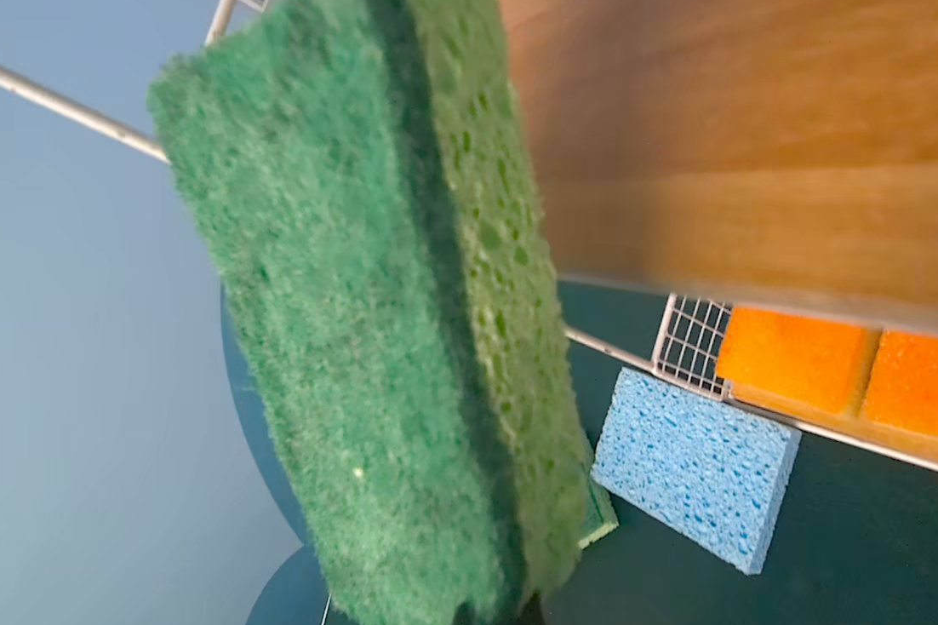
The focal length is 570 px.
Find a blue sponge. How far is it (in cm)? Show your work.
Position in the image: (697, 461)
Opposite edges: (600, 439), (779, 504)
Size in pixels = sqrt((779 - 600)^2 + (504 - 439)^2) = 190 px
Actual size: about 11.7 cm
Distance from the camera = focal length * actual size / size in pixels = 570 * 11.7 / 190 = 35.1 cm
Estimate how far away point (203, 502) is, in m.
0.632
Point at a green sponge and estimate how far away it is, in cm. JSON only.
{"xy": [340, 123], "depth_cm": 6.8}
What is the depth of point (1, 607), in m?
0.536
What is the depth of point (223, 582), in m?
0.647
